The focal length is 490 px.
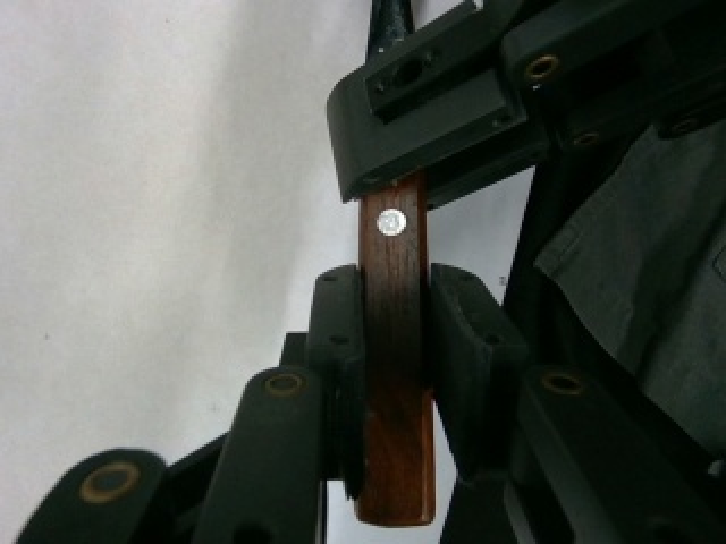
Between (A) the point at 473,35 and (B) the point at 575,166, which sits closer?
(A) the point at 473,35

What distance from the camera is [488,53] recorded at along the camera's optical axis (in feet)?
0.279

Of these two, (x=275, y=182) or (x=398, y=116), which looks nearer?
(x=398, y=116)

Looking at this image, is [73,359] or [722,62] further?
[73,359]

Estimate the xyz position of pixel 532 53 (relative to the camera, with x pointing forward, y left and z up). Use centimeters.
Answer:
(7.8, -2.7, 3.5)

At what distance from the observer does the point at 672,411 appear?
234mm

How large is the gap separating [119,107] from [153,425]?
10.1 centimetres

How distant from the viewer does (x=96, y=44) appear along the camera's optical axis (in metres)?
0.148

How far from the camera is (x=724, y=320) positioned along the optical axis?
0.229m

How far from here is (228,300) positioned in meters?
0.160

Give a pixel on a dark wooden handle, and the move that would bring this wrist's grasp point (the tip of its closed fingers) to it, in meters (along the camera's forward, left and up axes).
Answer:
[395,375], offset (-0.026, 0.002, -0.011)

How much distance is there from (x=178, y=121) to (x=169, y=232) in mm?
35

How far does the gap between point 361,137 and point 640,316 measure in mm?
202

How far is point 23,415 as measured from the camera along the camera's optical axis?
0.152 metres

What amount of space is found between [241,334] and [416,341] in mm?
87

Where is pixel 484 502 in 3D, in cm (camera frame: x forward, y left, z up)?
(18.0, -4.4, -8.4)

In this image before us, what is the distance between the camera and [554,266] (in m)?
0.231

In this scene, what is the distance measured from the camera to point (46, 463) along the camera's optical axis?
0.154 m
